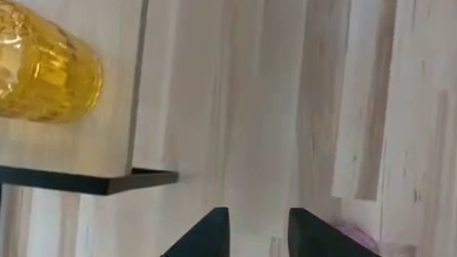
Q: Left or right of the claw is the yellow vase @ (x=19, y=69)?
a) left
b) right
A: a
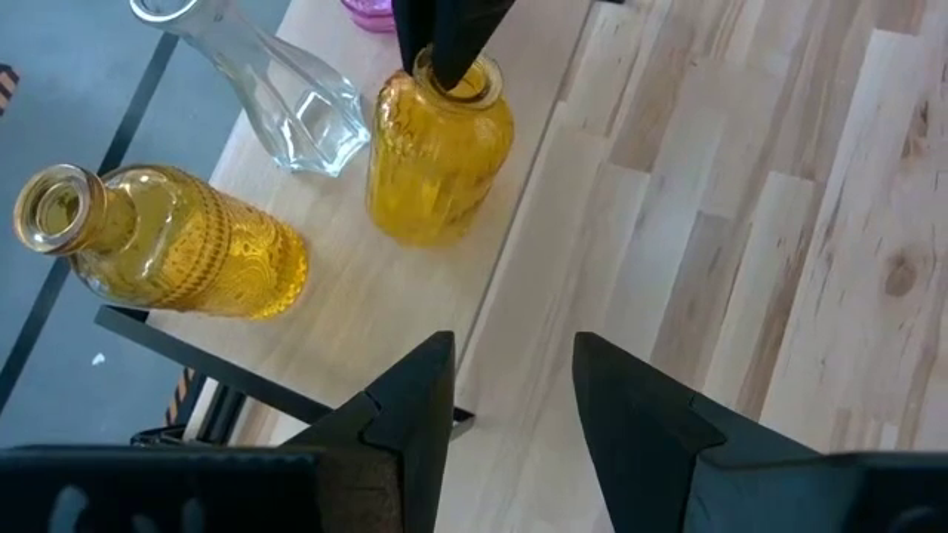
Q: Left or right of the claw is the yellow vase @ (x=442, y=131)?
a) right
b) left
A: b
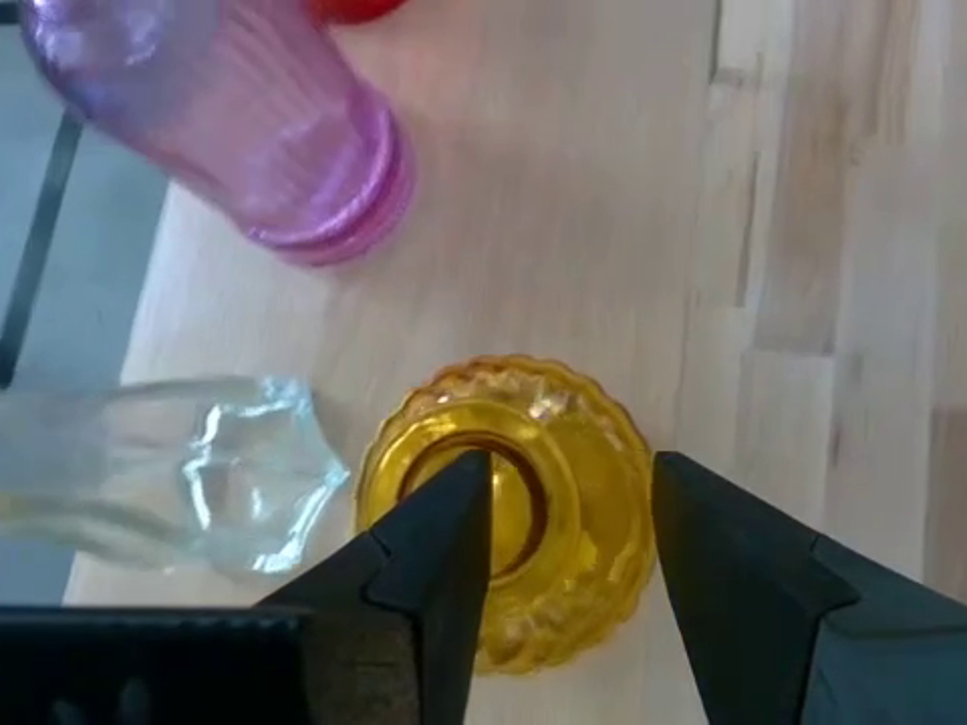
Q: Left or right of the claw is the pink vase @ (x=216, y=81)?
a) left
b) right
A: a
